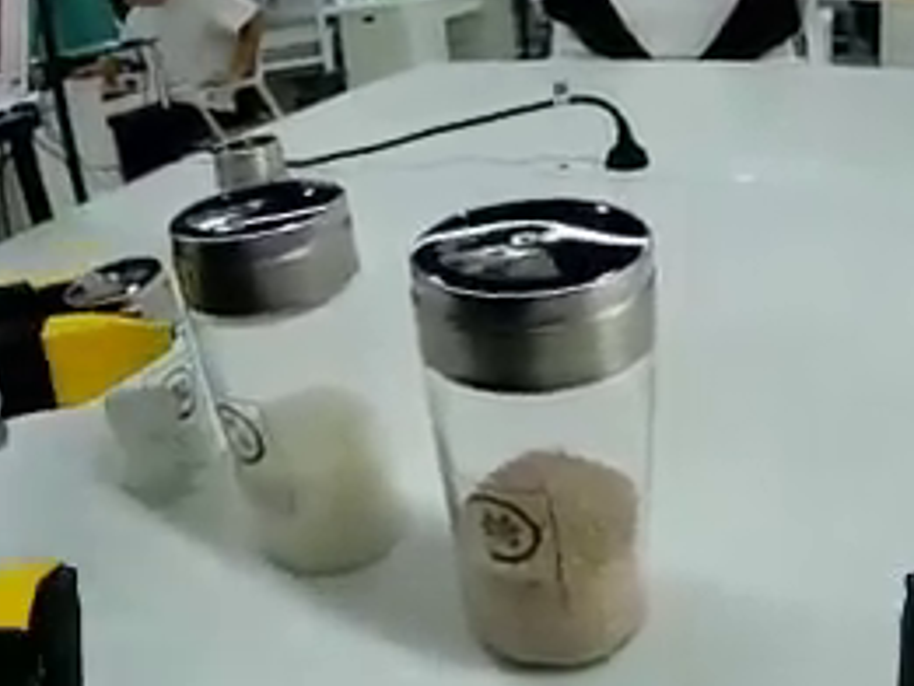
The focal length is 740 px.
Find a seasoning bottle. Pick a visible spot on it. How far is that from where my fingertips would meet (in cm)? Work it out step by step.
Where the fingertips would meet: pixel (552, 545), depth ≈ 12.8 cm
Seasoning bottle: pixel (534, 292), depth ≈ 13.7 cm
Forward = object depth − fingertip depth = 13.7 − 12.8 = 0.9 cm
Right of the fingertips ≈ -0.3 cm
Down from the fingertips ≈ -4.7 cm
Straight-line distance = √(forward² + right² + down²) = √(0.9² + (-0.3)² + (-4.7)²) = 4.8 cm
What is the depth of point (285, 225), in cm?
18.8
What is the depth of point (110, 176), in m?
2.156
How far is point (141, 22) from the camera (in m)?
2.271
